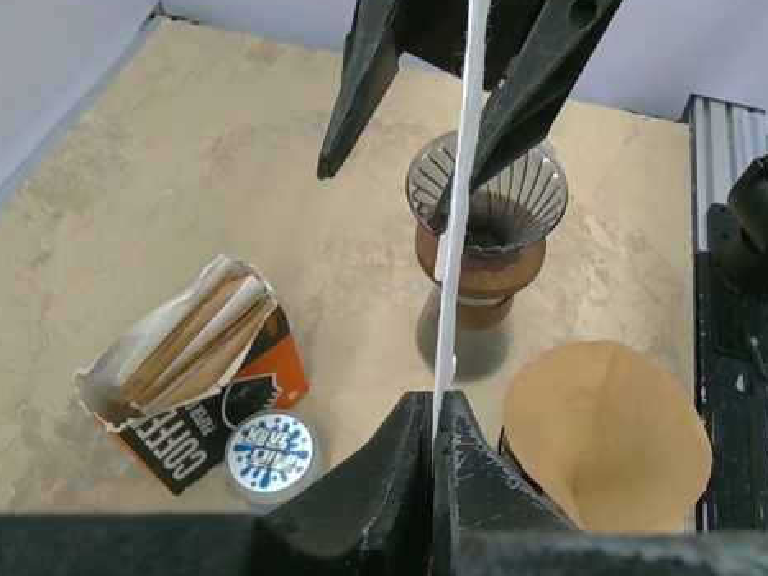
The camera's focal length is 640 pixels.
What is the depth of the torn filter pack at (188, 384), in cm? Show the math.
True size: about 13.1 cm
Endpoints: (120, 441), (281, 309)
Size in pixels = sqrt((281 - 120)^2 + (441 - 309)^2) = 208 px
Distance from the camera = focal length * true size / size in pixels = 640 * 13.1 / 208 = 40.3 cm
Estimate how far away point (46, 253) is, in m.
0.609
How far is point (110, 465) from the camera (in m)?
0.502
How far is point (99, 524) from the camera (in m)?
0.034
